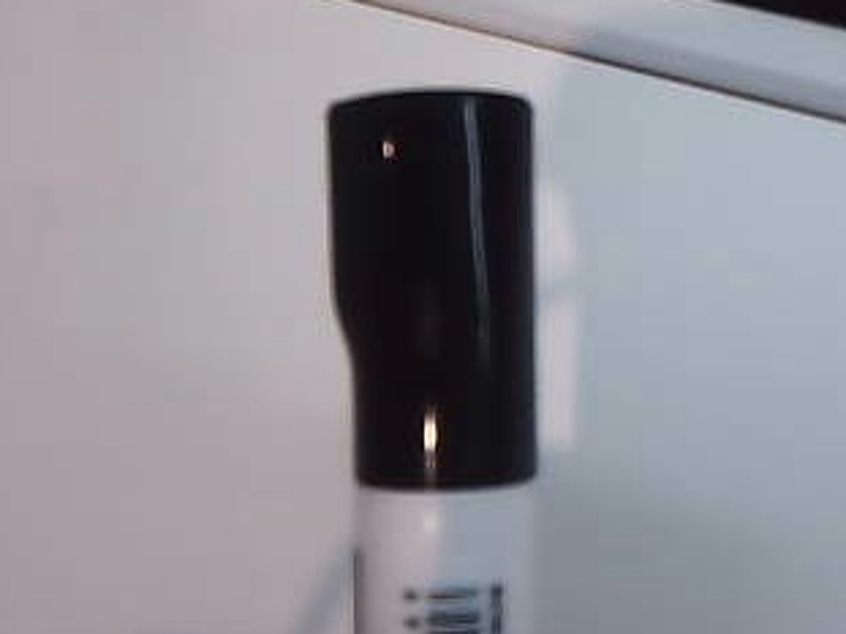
> the black cap how wide
Tell me briefly.
1.6 centimetres
> Tell me the actual length of the black cap. Answer in a sentence.
I make the black cap about 3.1 centimetres.
